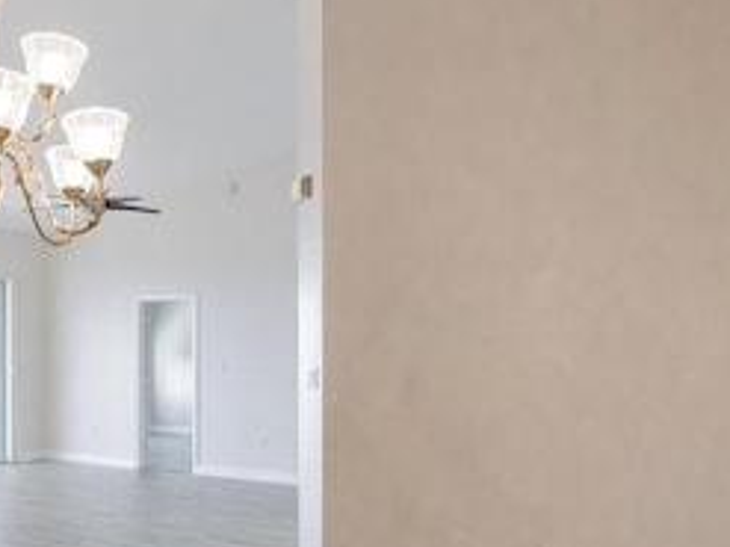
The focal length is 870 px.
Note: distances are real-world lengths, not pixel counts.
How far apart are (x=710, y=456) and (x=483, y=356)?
3.23ft

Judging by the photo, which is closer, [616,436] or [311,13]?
[616,436]

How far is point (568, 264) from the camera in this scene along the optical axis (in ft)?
13.3

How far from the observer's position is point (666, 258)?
3915 millimetres

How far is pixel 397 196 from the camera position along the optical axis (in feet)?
14.4

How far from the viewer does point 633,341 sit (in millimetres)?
3927

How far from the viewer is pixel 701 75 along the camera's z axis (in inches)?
155

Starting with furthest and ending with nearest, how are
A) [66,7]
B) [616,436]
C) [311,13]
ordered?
1. [66,7]
2. [311,13]
3. [616,436]

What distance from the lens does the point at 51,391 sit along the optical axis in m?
11.0

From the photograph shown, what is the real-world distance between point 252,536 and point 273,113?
395 centimetres

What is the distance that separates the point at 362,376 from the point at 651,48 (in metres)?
1.86

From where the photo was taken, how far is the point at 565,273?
4052 mm

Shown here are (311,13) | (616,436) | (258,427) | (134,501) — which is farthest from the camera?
(258,427)

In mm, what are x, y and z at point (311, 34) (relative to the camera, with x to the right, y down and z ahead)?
(-314, -1222, 4723)

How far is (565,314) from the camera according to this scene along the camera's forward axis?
13.2 ft

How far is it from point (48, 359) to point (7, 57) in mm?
5749

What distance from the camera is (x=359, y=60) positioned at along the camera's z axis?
4.53 m

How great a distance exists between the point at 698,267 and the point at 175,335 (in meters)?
7.44

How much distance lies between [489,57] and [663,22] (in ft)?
2.29

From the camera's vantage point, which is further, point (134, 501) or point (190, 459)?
point (190, 459)

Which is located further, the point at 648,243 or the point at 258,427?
the point at 258,427

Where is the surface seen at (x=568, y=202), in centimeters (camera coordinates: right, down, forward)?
(84, -28, 407)

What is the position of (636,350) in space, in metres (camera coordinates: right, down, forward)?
(1.09, 0.34, 3.92)
